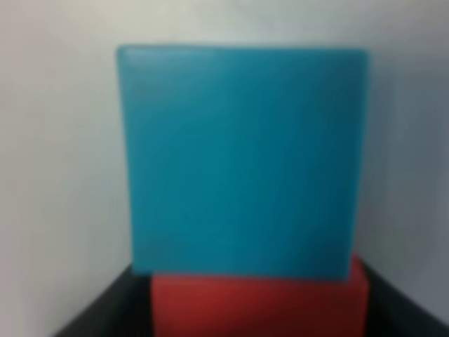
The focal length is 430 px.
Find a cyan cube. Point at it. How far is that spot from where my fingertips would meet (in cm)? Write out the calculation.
Where the fingertips would meet: pixel (234, 275), depth ≈ 12.0 cm
Cyan cube: pixel (242, 161), depth ≈ 8.5 cm
Forward = object depth - fingertip depth = 8.5 - 12.0 = -3.5 cm
Right of the fingertips ≈ 0.1 cm
Down from the fingertips ≈ -3.1 cm
Total distance = sqrt(forward^2 + right^2 + down^2) = sqrt((-3.5)^2 + 0.1^2 + (-3.1)^2) = 4.7 cm
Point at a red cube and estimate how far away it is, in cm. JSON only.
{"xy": [260, 306], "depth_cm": 9.5}
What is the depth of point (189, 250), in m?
0.092
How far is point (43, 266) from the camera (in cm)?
13.0
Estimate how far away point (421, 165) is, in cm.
11.8
